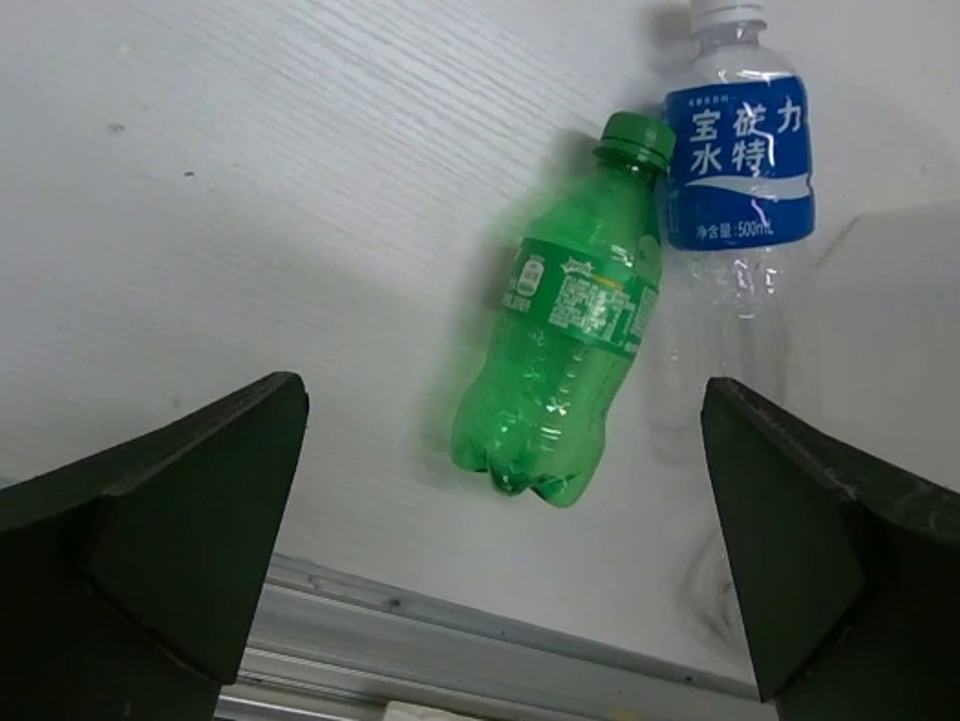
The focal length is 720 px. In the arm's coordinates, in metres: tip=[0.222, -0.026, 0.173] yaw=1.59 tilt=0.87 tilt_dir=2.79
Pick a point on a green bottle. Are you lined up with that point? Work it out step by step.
Green bottle: at (586, 271)
Where the gripper would land if lowered straight down: (362, 317)
Error right in the picture ≈ 0.073 m
Error up in the picture ≈ 0.020 m
Picture right, in the arm's axes = (cos(yaw), sin(yaw)) = (cos(1.59), sin(1.59)) = (-0.019, 1.000)
Picture up, in the arm's axes = (-sin(yaw), cos(yaw)) = (-1.000, -0.019)
Move = error right · picture right + error up · picture up = 0.073 · (-0.019, 1.000) + 0.020 · (-1.000, -0.019) = (-0.021, 0.073) m
Target = tip + move = (0.222, -0.026) + (-0.021, 0.073) = (0.201, 0.047) m
Length of the move = √((-0.021)² + 0.073²) = 0.076 m
Lined up (within 0.02 m)? 0.076 ≥ 0.02, so no
